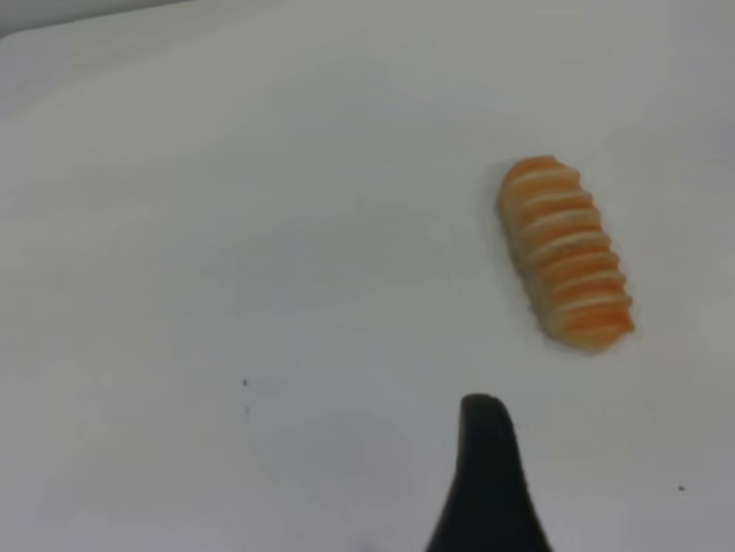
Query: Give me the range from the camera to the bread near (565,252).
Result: 0.457 meters
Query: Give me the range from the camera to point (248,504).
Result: 0.439 meters
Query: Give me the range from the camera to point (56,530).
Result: 0.442 meters
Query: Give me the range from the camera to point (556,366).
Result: 0.465 meters
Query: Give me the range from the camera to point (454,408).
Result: 0.455 meters
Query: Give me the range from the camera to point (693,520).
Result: 0.417 meters
